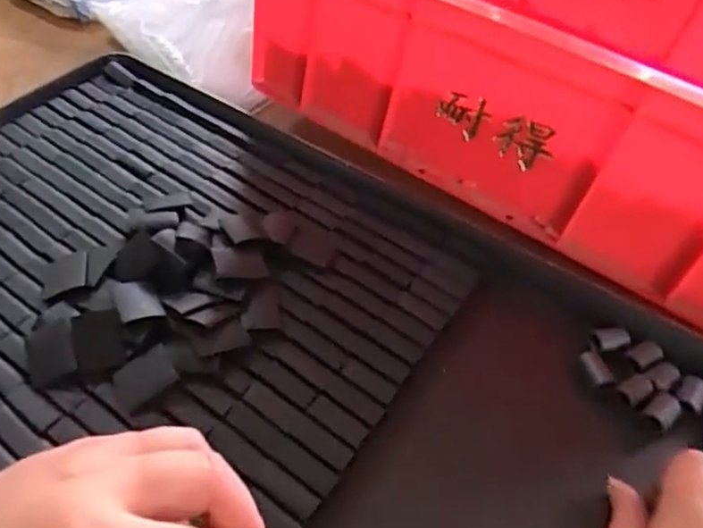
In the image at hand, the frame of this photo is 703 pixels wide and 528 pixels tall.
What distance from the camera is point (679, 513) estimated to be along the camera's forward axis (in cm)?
33.4

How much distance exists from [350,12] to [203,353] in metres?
0.242

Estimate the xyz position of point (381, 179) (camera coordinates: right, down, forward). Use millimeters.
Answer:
(20, -62, 484)

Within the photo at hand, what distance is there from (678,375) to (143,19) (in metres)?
0.491

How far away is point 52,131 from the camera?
1.601ft

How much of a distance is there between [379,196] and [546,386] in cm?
15.8

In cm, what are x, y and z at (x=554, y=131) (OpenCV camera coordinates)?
(12.3, -8.4, 43.0)

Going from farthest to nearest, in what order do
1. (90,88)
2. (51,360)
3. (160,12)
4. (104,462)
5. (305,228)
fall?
(160,12) > (90,88) > (305,228) > (51,360) > (104,462)

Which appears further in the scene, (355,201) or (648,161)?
(355,201)

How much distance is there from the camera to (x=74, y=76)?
21.24 inches

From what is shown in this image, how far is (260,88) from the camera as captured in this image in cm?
53.8

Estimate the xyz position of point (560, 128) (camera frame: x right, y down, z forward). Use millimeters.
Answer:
(126, -85, 426)

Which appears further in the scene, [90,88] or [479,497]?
[90,88]

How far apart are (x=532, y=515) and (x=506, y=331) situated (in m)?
0.103

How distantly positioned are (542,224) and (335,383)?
0.190 metres

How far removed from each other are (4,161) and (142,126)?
0.345 ft

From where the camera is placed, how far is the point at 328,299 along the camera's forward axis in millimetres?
417

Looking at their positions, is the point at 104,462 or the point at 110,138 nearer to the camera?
the point at 104,462

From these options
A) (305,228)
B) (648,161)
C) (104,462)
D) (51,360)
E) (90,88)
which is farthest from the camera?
(90,88)

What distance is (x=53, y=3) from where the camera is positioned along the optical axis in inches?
24.09

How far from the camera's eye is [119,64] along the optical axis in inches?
21.51

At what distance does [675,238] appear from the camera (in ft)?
1.423

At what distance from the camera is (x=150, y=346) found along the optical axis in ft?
1.214
